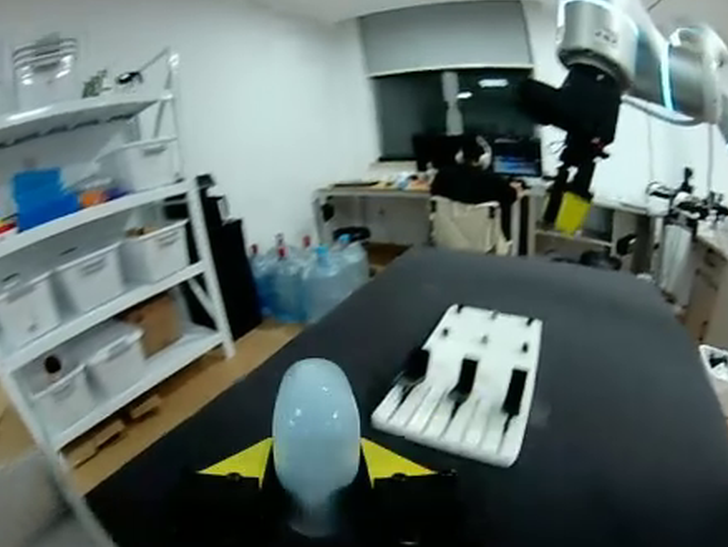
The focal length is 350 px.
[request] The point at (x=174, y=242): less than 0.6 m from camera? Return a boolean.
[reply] false
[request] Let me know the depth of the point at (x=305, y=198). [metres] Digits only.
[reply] 2.84
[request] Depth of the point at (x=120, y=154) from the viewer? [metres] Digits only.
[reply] 1.20
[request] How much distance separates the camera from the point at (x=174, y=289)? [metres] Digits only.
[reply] 1.73
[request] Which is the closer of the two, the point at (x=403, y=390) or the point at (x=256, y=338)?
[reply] point at (x=403, y=390)
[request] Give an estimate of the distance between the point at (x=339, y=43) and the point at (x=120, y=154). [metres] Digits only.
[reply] 2.66
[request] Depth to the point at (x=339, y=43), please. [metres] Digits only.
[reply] 2.98
